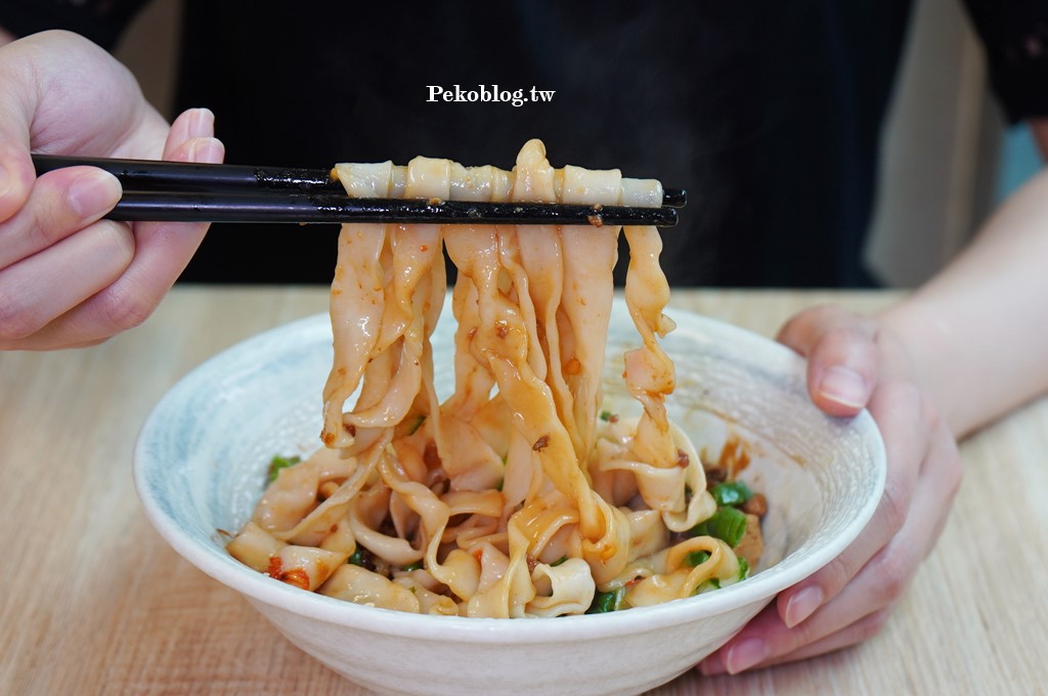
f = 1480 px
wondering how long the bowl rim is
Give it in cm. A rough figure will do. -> 17 centimetres
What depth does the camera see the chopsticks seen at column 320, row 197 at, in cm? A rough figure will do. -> 40 centimetres
